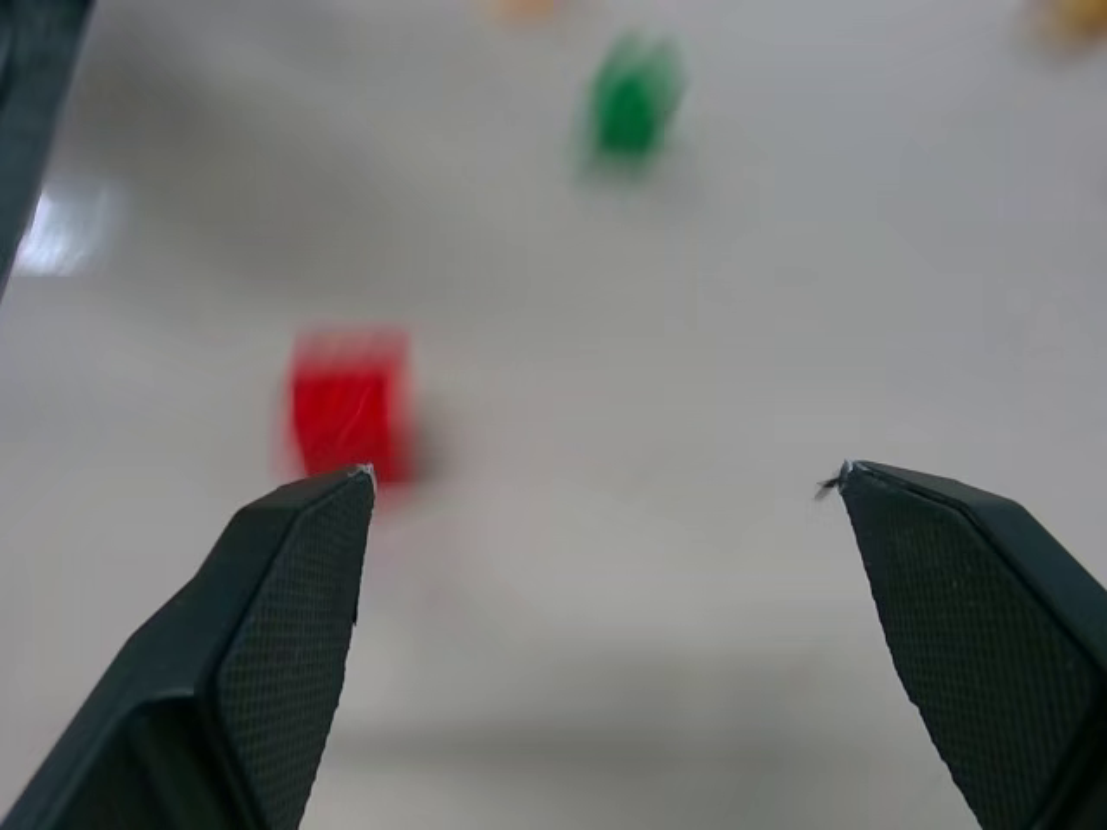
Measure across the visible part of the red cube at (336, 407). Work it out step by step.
Actual span ~ 2.9 cm
Opposite edges: (291, 407), (407, 407)
Span in pixels = 407 - 291 = 116 px
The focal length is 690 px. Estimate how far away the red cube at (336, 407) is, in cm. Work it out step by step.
Depth = focal length * actual span / span in pixels = 690 * 2.9 / 116 = 17.2 cm
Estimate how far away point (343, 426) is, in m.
0.169
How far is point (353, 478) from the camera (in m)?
0.092
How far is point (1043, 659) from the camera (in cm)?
6.2
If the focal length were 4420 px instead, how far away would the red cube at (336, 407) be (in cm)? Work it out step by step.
Depth = focal length * actual span / span in pixels = 4420 * 2.9 / 116 = 110.5 cm
